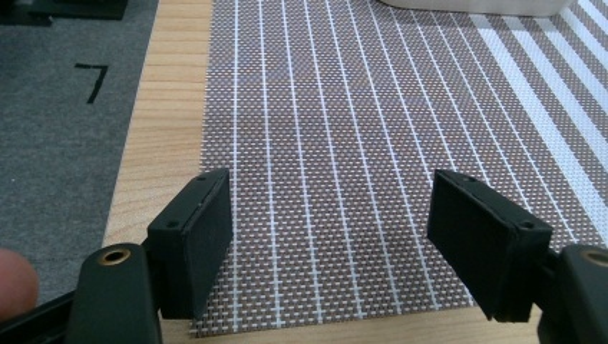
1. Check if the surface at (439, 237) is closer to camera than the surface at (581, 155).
yes
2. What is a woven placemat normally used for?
It is laid on a table under plates and cutlery to protect the surface.
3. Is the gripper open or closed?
The gripper is open, with a wide gap between its two black fingers.
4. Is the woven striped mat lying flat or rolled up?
Lying flat
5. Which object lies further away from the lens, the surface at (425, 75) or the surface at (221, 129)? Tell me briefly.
The surface at (425, 75), it's more distant.
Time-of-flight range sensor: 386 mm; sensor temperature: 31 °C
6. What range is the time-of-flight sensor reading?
386 mm
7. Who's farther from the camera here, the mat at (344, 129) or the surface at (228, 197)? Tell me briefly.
It would be the mat at (344, 129).
